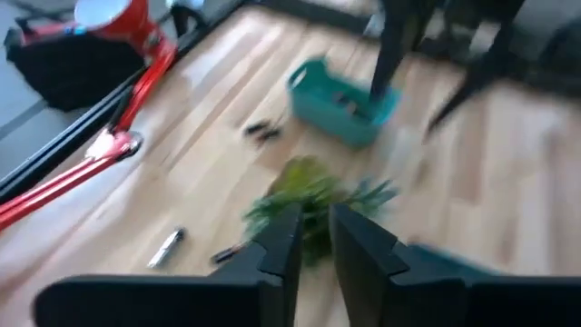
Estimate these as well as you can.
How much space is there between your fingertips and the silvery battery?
28.5 cm

